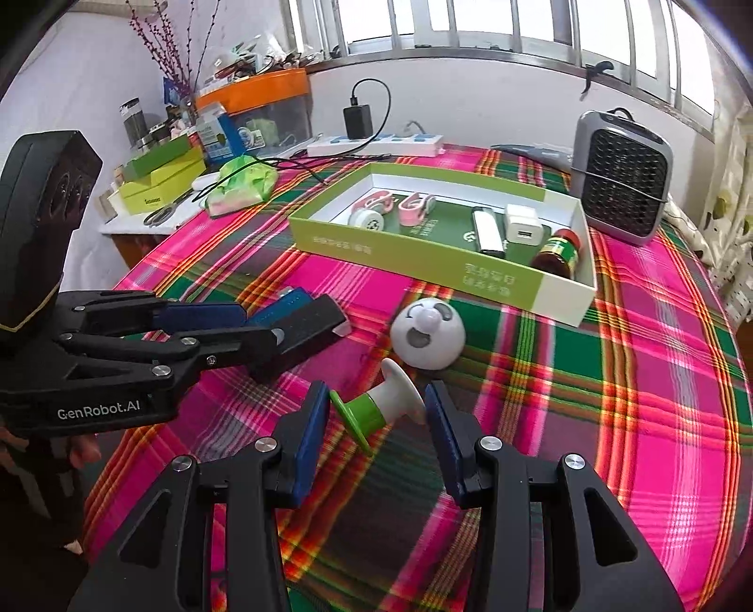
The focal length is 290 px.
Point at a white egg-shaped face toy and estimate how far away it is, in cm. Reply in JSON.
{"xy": [427, 334], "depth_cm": 15.0}
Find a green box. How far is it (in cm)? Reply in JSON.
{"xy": [320, 226], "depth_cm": 21.6}
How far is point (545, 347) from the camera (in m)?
0.15
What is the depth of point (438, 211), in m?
0.27
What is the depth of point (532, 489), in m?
0.06
